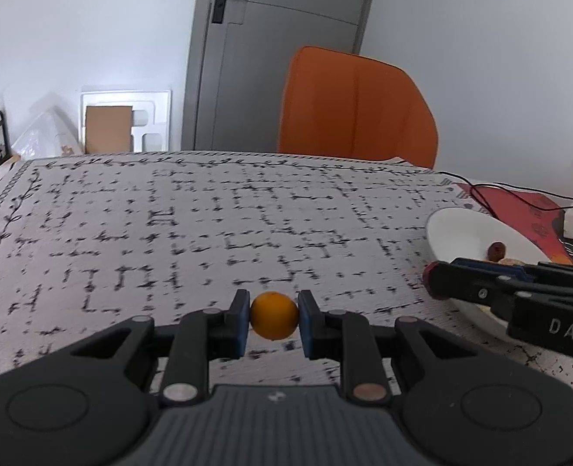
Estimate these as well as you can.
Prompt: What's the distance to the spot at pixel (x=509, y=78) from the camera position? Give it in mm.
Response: 780

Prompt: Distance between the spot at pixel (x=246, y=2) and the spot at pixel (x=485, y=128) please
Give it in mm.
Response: 1188

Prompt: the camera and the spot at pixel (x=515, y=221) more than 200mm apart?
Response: yes

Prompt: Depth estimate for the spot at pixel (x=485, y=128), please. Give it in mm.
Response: 920

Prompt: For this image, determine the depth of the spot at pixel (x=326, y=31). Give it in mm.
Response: 1450

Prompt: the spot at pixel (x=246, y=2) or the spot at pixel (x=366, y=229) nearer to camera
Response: spot at pixel (x=366, y=229)

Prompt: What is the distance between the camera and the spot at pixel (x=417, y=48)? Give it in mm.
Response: 1161

